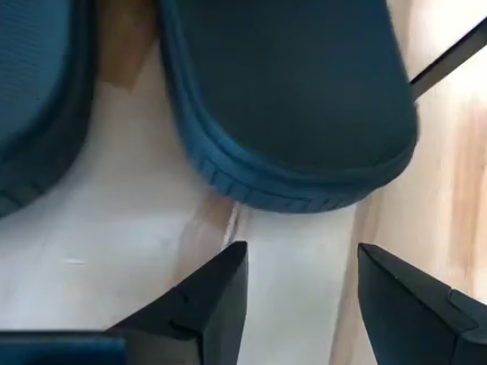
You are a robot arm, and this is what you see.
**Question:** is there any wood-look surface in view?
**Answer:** Yes, there's a light wood-look surface in view.

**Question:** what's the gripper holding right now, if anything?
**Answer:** nothing

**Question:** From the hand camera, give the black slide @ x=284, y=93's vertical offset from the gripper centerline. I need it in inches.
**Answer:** 1.9 inches up

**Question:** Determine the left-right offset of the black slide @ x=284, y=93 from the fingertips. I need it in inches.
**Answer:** 0.3 inches to the left

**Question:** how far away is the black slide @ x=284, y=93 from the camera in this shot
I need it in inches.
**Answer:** 4.1 inches

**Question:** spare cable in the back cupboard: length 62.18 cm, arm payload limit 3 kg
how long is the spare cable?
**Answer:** 62.18 cm

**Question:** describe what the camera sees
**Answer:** Two dark blue, rounded-end items that look like footwear sit over a pale, wood-toned surface, with black gripper fingers at the bottom of the frame.

